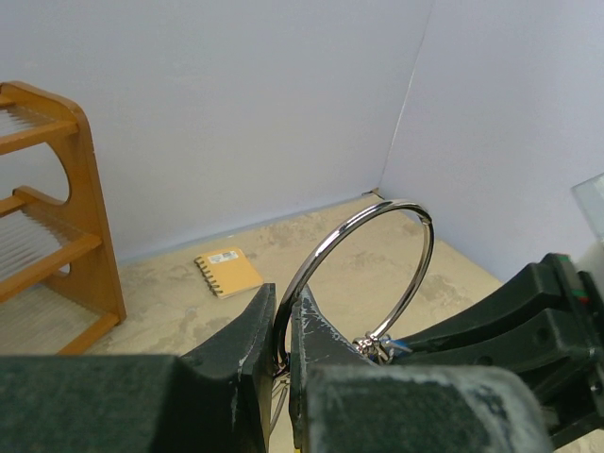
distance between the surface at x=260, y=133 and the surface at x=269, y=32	0.168m
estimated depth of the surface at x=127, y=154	0.553m
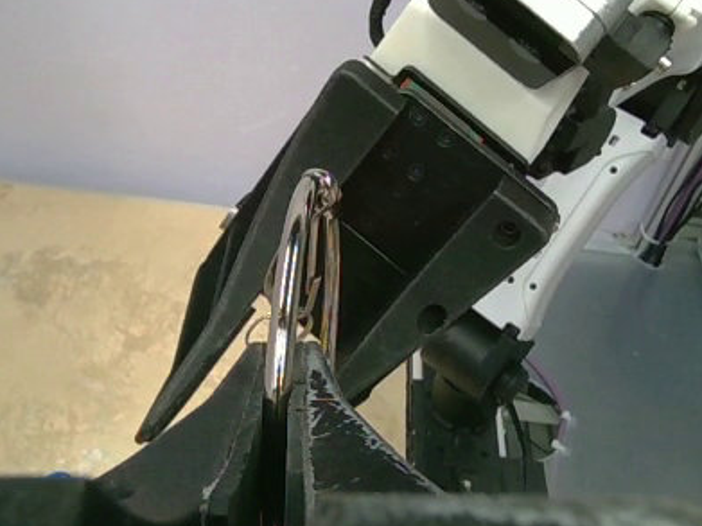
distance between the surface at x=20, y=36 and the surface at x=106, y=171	0.194m
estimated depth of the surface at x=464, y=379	0.594m
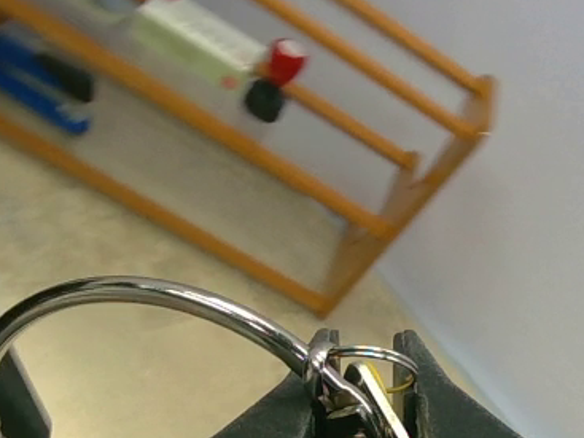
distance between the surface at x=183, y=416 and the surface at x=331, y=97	0.420m
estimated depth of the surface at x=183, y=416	0.566m
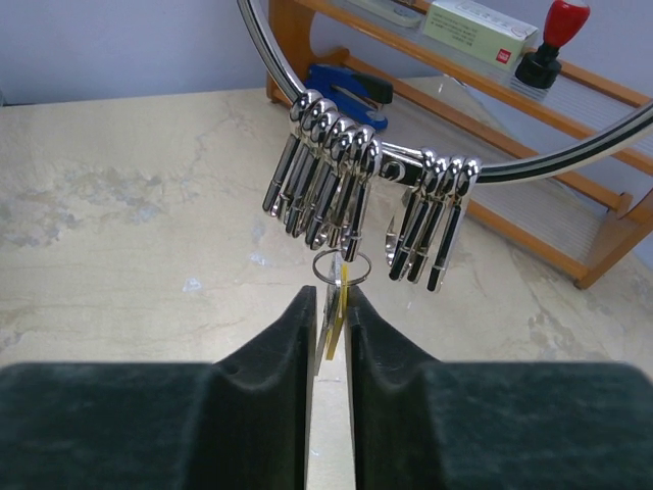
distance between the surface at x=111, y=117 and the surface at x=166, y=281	0.283m
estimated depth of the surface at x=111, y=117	0.525m
